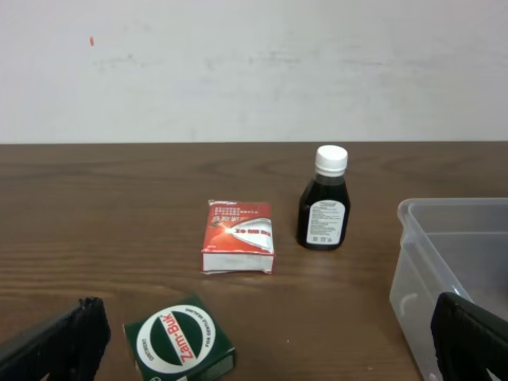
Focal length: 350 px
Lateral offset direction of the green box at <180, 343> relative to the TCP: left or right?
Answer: left
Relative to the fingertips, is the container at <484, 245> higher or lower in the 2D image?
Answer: Higher.
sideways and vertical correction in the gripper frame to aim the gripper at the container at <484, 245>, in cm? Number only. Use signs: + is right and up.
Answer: [19.0, -9.7]
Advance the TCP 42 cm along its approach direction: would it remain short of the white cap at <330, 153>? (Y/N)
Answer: N.
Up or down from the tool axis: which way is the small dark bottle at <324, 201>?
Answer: down
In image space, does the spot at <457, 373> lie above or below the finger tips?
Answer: Below.
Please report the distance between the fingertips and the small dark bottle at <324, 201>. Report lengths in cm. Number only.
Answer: 25.5
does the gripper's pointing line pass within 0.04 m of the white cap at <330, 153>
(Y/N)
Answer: N.
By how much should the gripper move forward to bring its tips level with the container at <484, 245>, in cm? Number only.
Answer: 17.1
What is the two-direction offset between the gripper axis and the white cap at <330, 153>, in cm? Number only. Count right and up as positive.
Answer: [6.6, -4.0]
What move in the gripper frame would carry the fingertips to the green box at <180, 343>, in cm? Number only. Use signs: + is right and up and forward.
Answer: [-5.7, -13.1, 9.9]
